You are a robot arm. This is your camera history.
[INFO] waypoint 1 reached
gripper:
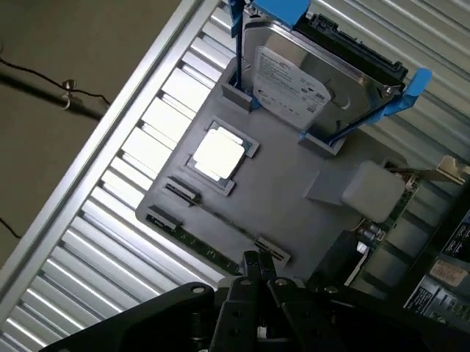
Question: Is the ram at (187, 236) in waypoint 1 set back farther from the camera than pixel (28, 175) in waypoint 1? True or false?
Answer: false

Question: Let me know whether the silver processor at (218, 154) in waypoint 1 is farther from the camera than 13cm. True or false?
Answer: true

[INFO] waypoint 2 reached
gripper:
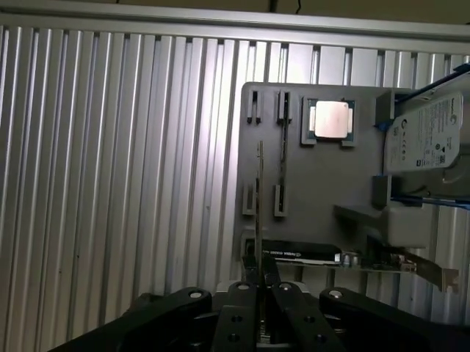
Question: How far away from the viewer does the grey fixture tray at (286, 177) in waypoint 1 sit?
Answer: 30.2cm

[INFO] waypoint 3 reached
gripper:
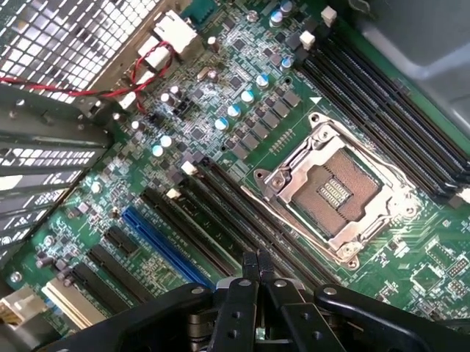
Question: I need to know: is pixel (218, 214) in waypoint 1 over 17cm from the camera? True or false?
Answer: true

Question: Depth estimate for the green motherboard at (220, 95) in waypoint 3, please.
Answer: 20.8cm

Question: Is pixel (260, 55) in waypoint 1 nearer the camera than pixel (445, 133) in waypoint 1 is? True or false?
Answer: true

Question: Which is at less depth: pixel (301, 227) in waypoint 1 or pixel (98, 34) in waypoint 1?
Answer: pixel (301, 227) in waypoint 1

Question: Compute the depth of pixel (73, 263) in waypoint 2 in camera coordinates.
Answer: 35.8cm

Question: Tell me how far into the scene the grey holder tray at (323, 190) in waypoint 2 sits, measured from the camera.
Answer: 34.3cm

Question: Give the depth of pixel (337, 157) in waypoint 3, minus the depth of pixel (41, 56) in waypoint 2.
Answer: -16.6cm

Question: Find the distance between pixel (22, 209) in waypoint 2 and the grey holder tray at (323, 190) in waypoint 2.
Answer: 37.6cm

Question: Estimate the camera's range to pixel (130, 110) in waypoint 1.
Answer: 32.3cm

